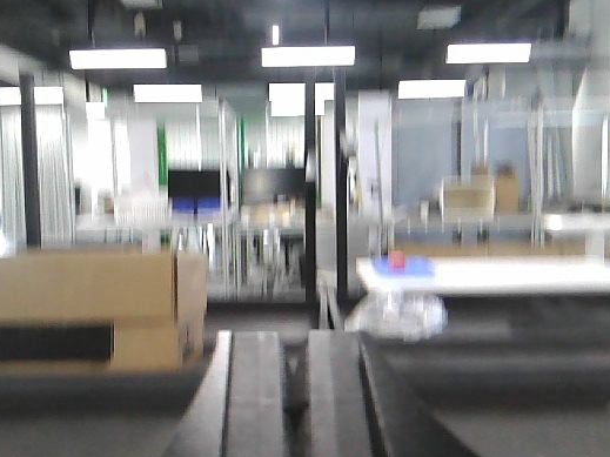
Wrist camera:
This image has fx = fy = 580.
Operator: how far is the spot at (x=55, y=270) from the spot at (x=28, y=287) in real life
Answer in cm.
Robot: 6 centimetres
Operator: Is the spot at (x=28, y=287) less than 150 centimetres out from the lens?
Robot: yes
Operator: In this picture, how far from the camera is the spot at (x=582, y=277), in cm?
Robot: 223 centimetres
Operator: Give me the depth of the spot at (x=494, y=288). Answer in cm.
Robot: 208 centimetres
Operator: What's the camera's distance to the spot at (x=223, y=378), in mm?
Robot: 94 millimetres
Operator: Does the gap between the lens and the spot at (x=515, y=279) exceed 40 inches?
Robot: yes
